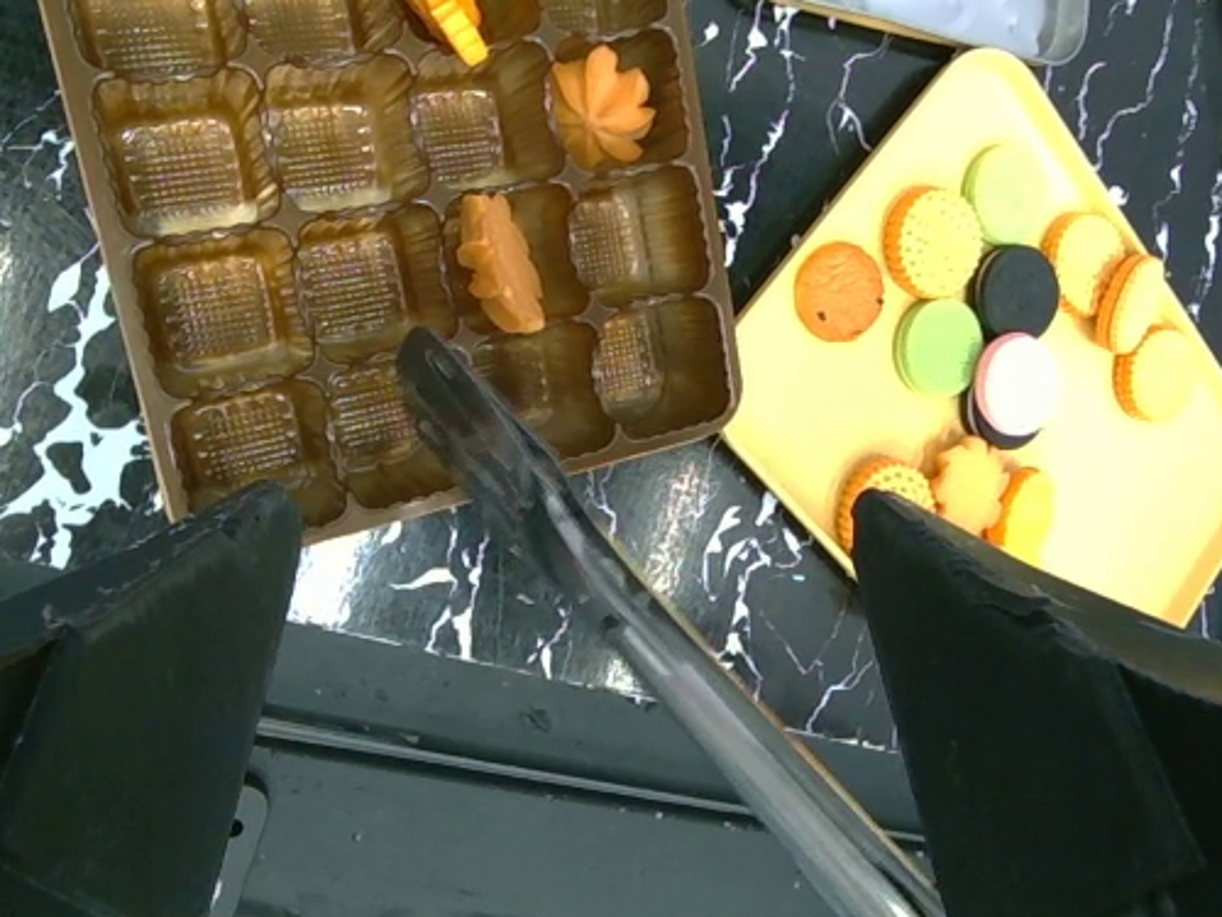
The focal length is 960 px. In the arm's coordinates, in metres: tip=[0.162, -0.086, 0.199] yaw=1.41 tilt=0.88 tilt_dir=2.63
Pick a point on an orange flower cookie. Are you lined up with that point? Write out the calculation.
Orange flower cookie: pixel (971, 473)
Going straight down, the gripper lands at: (370, 417)
Gap right in the picture ~ 0.263 m
Gap up in the picture ~ -0.029 m
Picture right, in the arm's axes = (cos(yaw), sin(yaw)) = (cos(1.41), sin(1.41)) = (0.160, 0.987)
Picture up, in the arm's axes = (-sin(yaw), cos(yaw)) = (-0.987, 0.160)
Move = gap right * picture right + gap up * picture up = 0.263 * (0.160, 0.987) + (-0.029) * (-0.987, 0.160) = (0.071, 0.255) m
Goal = tip + move = (0.162, -0.086) + (0.071, 0.255) = (0.233, 0.169) m
Distance to move = sqrt(0.071**2 + 0.255**2) = 0.265 m
Lined up (within 0.02 m)? 0.265 >= 0.02, so no
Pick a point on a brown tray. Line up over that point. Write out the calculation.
Brown tray: pixel (282, 138)
Going straight down, the gripper lands at: (370, 417)
Gap right in the picture ~ -0.028 m
Gap up in the picture ~ 0.090 m
Picture right, in the arm's axes = (cos(yaw), sin(yaw)) = (cos(1.41), sin(1.41)) = (0.160, 0.987)
Picture up, in the arm's axes = (-sin(yaw), cos(yaw)) = (-0.987, 0.160)
Move = gap right * picture right + gap up * picture up = -0.028 * (0.160, 0.987) + 0.090 * (-0.987, 0.160) = (-0.093, -0.013) m
Goal = tip + move = (0.162, -0.086) + (-0.093, -0.013) = (0.069, -0.099) m
Distance to move = sqrt((-0.093)**2 + (-0.013)**2) = 0.094 m
Lined up before the move (within 0.02 m)? 0.094 >= 0.02, so no
